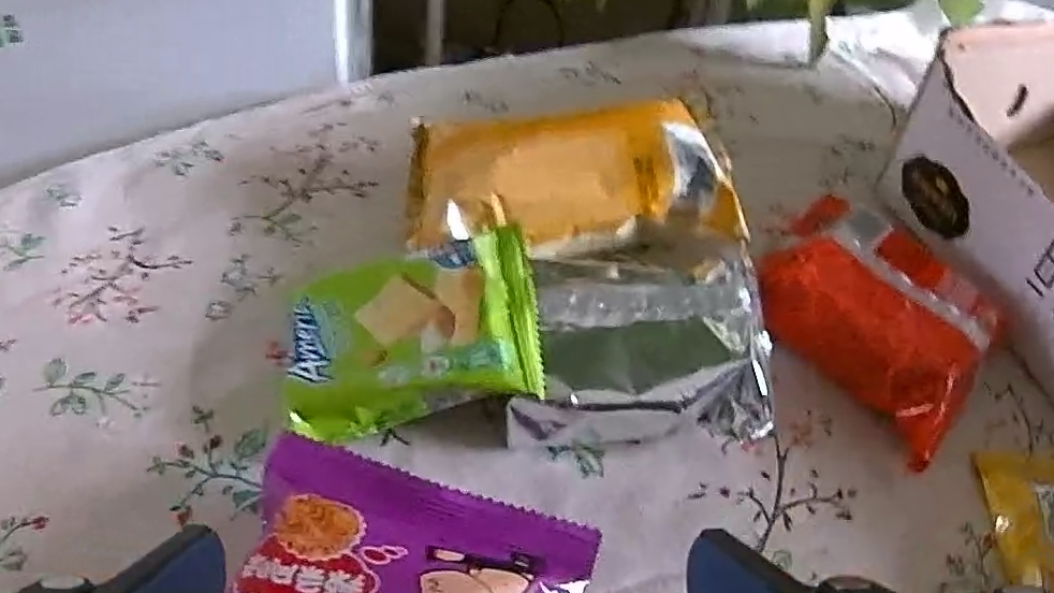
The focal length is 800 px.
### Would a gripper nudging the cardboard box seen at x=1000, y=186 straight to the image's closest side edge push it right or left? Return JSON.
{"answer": "right"}

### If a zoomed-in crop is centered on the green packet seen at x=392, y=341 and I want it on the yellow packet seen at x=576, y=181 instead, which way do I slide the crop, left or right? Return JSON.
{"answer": "right"}

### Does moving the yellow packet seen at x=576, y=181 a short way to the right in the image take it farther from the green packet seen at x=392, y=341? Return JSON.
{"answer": "yes"}

